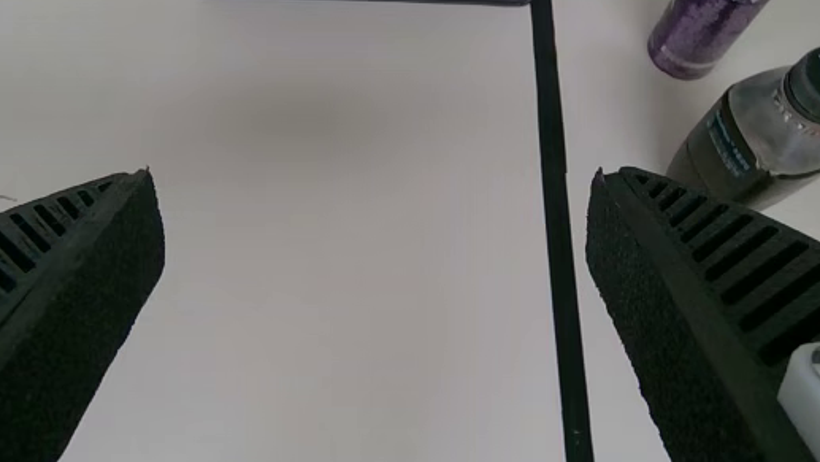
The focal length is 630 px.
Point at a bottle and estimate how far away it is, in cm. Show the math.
Location: (779, 127)
Opposite edges: (745, 80), (805, 183)
Span in the image = sqrt((805 - 745)^2 + (183 - 80)^2) = 119 px
True span: about 6.7 cm
Distance from the camera = focal length * true span / span in the image = 630 * 6.7 / 119 = 35.5 cm
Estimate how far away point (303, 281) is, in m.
0.432
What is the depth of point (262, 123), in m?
0.483
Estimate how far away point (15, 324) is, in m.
0.074
